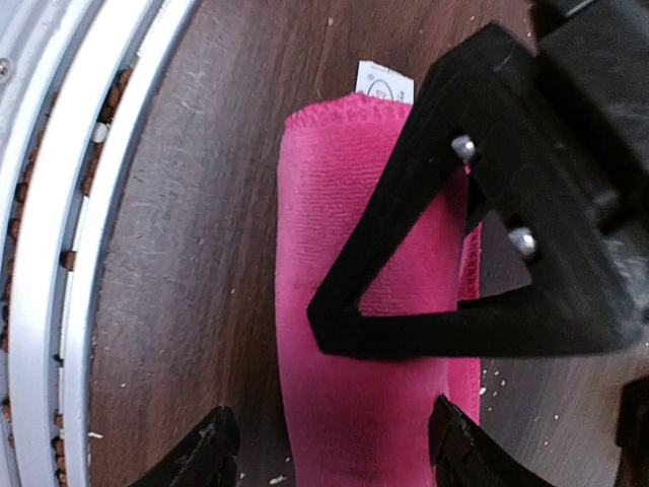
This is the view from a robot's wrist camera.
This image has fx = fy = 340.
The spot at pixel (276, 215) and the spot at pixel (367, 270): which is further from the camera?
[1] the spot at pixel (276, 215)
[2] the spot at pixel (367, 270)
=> 1
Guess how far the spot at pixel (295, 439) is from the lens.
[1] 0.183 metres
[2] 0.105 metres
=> 2
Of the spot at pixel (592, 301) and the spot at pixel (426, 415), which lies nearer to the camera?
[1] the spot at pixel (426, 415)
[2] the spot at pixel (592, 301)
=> 2
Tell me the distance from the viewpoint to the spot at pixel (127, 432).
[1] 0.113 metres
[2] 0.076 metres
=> 1
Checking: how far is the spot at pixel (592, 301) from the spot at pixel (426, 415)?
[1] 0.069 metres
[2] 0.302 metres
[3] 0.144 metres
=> 1
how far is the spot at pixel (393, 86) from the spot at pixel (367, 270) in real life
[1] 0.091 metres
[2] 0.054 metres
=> 1
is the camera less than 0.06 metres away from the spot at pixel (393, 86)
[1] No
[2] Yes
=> 1
